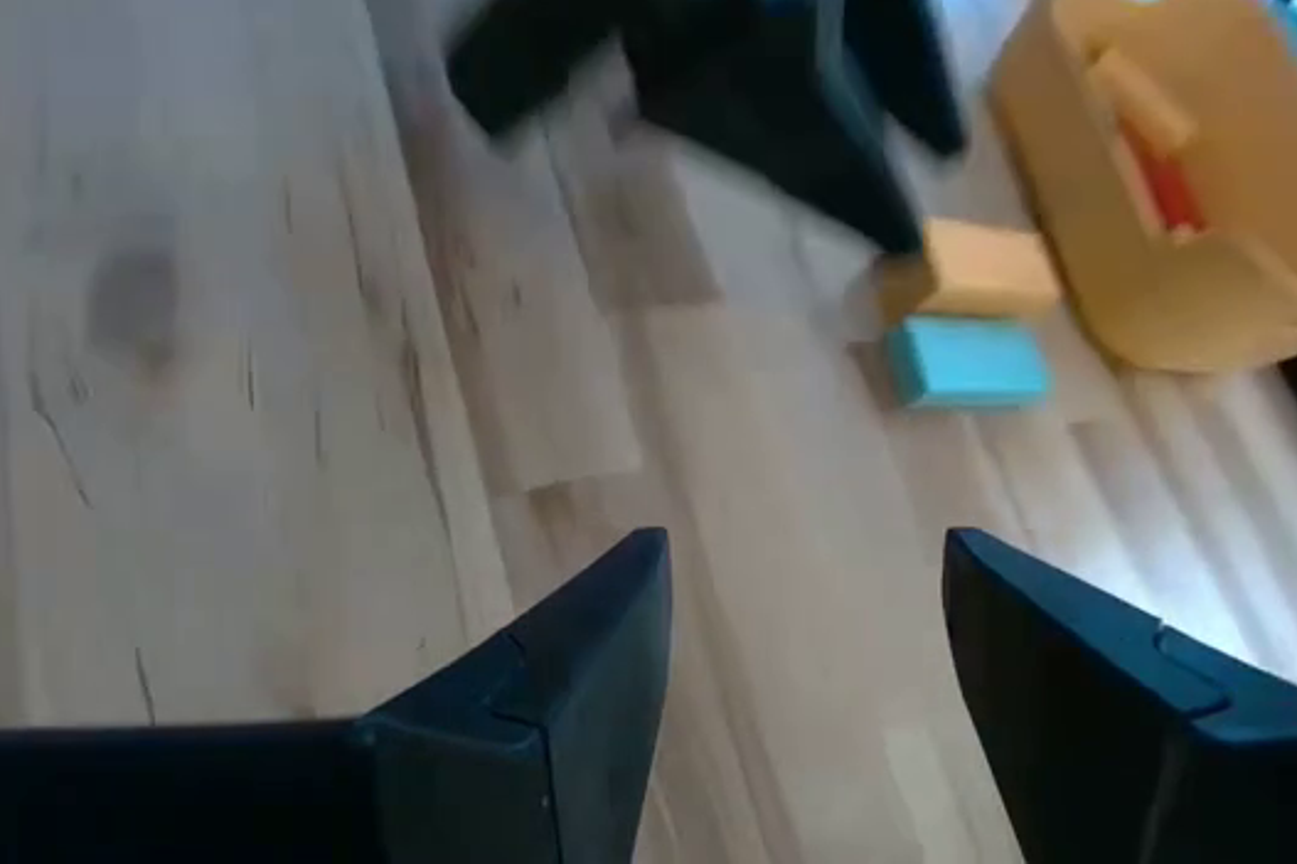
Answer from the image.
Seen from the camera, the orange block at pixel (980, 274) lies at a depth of 27.9 cm.
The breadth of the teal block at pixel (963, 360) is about 3.2 cm.
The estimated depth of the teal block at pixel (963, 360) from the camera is 27.6 cm.
